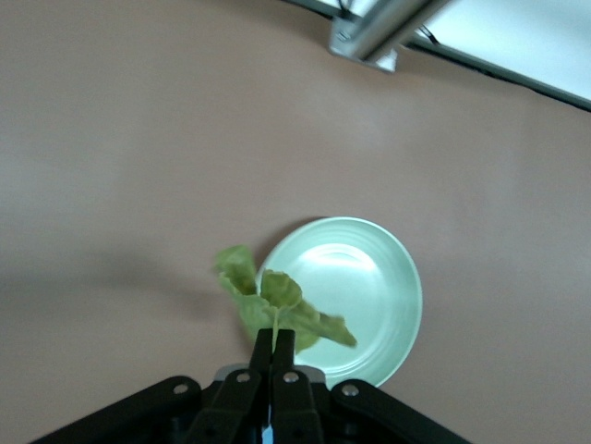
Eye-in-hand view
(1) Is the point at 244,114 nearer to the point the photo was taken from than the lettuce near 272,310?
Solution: no
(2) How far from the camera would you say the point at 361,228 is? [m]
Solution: 0.390 m
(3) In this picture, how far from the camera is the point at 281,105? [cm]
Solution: 38.5 cm
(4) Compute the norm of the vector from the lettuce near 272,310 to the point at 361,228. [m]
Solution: 0.236 m
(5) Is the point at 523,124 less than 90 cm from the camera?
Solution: yes
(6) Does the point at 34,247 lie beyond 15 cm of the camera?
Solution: yes
